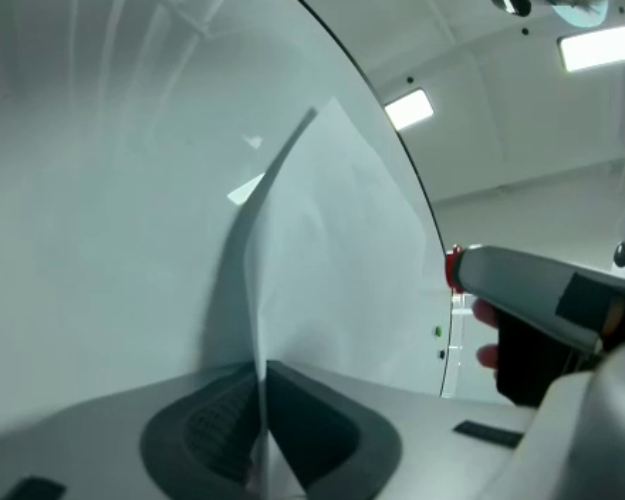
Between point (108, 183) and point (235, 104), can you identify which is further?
point (235, 104)

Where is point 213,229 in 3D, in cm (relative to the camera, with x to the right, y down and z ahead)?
(-4.5, -1.0, 9.1)

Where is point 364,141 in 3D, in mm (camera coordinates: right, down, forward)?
(60, -118, 225)

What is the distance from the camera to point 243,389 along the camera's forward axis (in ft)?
0.261

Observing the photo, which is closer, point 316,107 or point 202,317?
point 202,317

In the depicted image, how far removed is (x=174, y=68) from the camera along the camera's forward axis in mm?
80

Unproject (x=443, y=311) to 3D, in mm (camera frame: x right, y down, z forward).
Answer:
(378, 169, 576)

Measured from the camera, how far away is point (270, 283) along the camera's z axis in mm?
121

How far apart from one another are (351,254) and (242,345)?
0.106m

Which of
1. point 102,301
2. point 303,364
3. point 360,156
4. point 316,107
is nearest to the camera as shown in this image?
point 102,301

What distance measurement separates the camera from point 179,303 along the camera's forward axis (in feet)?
0.243

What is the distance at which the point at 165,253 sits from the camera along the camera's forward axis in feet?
0.237

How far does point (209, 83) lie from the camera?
0.097 meters

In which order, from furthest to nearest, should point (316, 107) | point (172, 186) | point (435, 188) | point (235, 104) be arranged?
point (435, 188) > point (316, 107) > point (235, 104) > point (172, 186)

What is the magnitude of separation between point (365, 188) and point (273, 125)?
10.7 centimetres

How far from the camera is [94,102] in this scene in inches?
1.98

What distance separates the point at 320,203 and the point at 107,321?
14.1 centimetres

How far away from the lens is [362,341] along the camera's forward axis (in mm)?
175

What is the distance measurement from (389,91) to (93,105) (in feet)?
6.252

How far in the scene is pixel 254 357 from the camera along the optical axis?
10.8 cm

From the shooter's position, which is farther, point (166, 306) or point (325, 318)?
point (325, 318)

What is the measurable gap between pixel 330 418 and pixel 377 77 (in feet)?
6.250

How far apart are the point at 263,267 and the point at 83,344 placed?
0.093 meters
